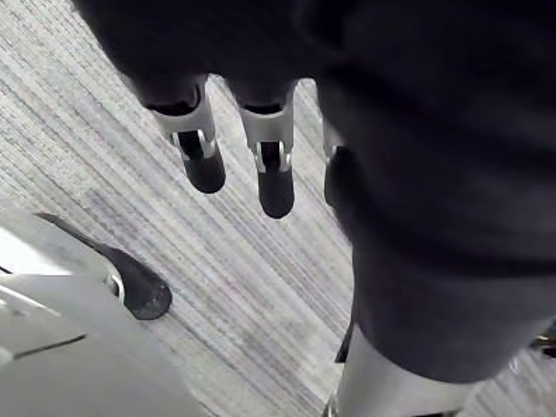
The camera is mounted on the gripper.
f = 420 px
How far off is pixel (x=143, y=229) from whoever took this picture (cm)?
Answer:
Close to 58.1 centimetres.
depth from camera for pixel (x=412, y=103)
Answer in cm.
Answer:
6.1 centimetres or so.
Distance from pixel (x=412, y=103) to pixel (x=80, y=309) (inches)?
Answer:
They're about 6.9 inches apart.
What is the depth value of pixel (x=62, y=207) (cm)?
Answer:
Approximately 55.8 centimetres.
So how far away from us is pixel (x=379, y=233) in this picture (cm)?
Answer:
7.4 centimetres.
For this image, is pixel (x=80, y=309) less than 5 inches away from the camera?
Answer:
No
